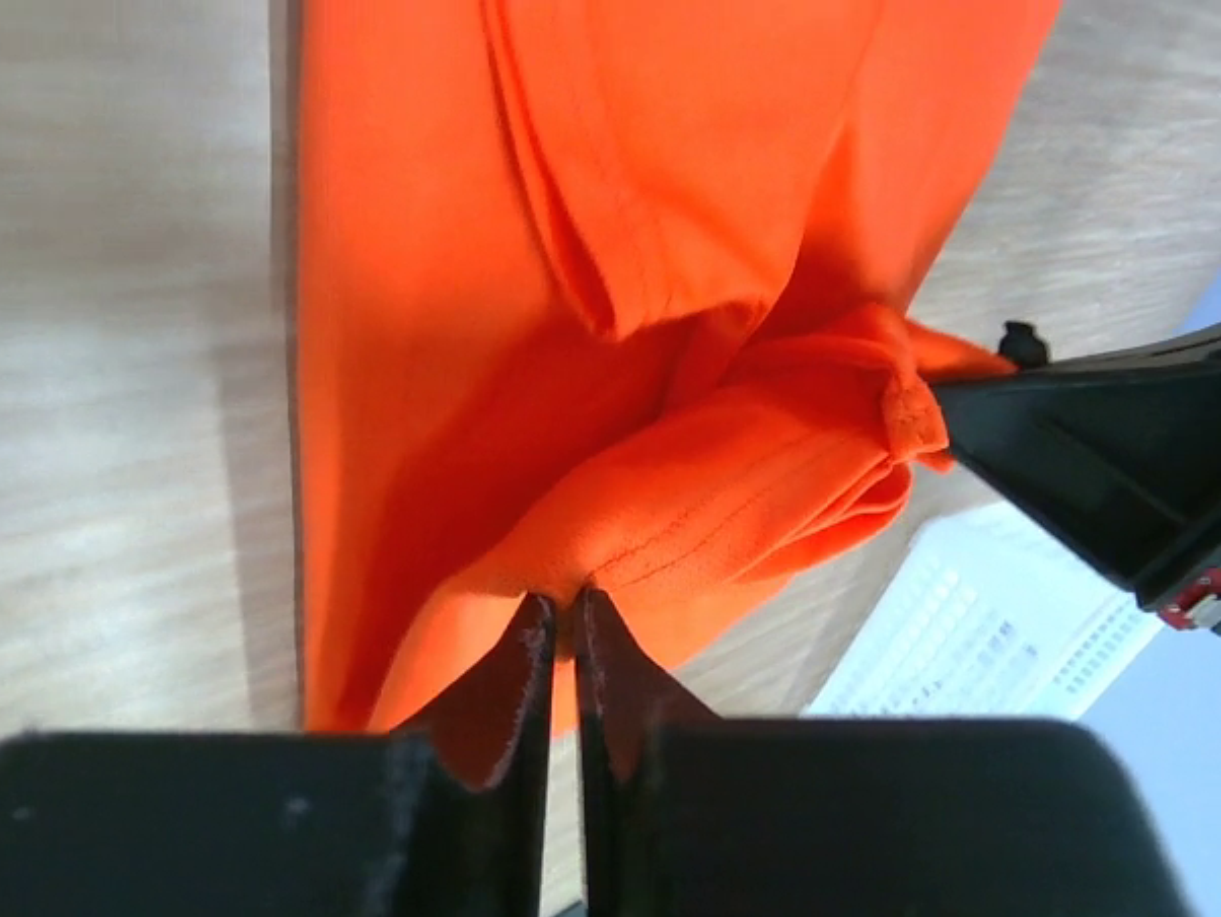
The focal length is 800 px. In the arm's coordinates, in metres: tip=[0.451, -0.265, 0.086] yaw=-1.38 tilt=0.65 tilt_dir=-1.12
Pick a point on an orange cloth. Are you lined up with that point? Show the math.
Orange cloth: at (621, 242)
Where the gripper would land if it went straight down: (525, 545)
Gap right in the image: about 0.045 m
Gap up in the image: about 0.040 m
Image right, in the arm's axes = (cos(yaw), sin(yaw)) = (cos(-1.38), sin(-1.38)) = (0.190, -0.982)
Image up, in the arm's axes = (-sin(yaw), cos(yaw)) = (0.982, 0.190)
Move = gap right * image right + gap up * image up = 0.045 * (0.190, -0.982) + 0.040 * (0.982, 0.190) = (0.048, -0.037) m
New position = tip + move = (0.451, -0.265) + (0.048, -0.037) = (0.499, -0.302) m
Length of the move = sqrt(0.048^2 + (-0.037)^2) = 0.061 m
Lined up (within 0.02 m)? 0.061 >= 0.02, so no
